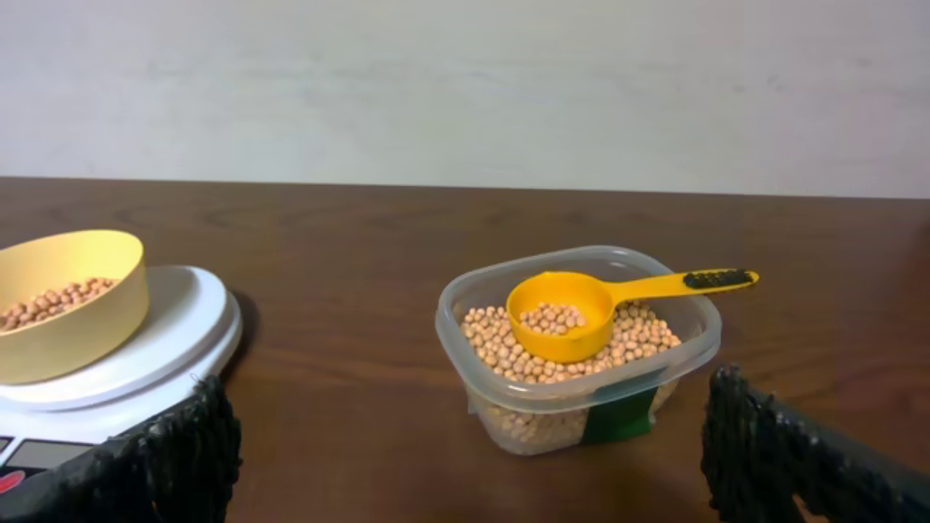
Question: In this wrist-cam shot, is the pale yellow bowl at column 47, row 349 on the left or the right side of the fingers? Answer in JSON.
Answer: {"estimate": "left"}

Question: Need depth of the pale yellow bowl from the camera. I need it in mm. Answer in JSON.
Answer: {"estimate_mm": 257}

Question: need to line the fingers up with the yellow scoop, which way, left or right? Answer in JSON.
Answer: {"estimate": "right"}

